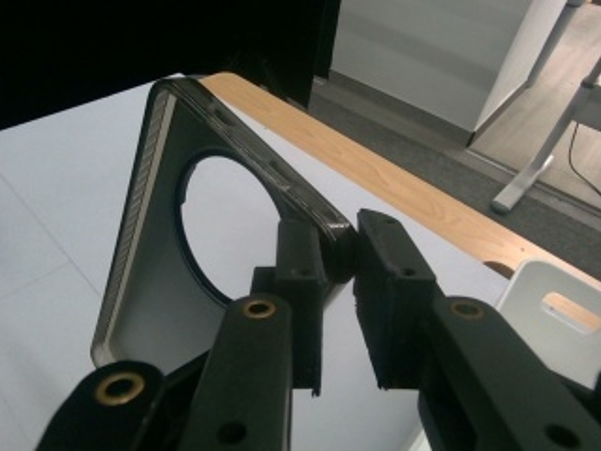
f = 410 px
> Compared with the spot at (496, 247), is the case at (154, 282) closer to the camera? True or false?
True.
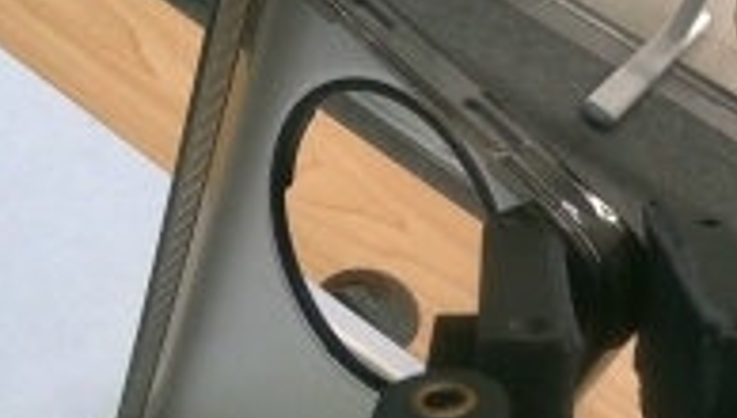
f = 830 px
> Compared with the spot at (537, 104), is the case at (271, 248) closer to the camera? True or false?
True.
